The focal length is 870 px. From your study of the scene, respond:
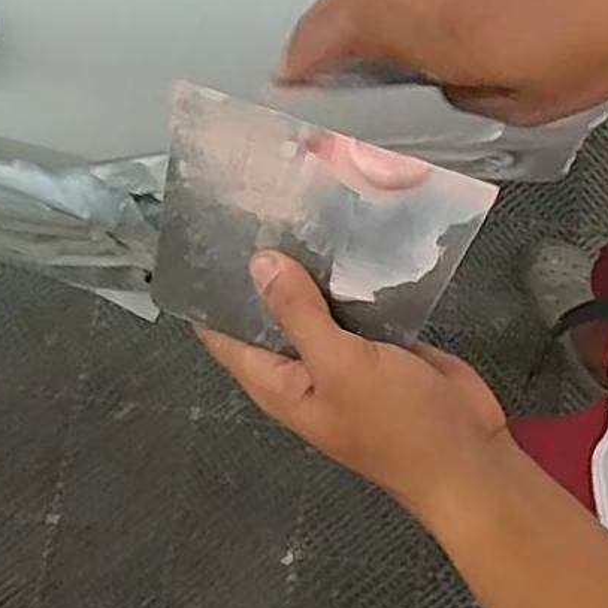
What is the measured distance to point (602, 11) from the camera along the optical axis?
0.351m

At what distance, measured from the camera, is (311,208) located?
37.4cm

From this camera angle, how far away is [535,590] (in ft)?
1.136

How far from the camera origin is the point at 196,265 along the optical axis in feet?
1.285

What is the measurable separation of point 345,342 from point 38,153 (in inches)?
24.66

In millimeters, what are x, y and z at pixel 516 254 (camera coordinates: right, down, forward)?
(361, -84, 1454)

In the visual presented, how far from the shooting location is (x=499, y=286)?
57.42 inches

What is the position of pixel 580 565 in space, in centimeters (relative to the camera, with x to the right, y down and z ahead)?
(11.3, 10.6, 35.1)

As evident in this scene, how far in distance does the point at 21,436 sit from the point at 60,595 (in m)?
0.265

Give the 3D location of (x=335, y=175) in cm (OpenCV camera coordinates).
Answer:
(1.4, -5.5, 36.8)

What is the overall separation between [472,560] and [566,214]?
47.92 inches

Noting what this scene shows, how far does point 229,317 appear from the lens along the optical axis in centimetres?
39.1

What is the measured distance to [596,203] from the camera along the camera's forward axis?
1480mm

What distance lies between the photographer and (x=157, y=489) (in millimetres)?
1442

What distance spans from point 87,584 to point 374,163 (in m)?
1.243

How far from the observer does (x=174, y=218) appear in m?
0.394

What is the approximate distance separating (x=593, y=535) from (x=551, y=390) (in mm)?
1111

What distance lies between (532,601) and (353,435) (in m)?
0.099
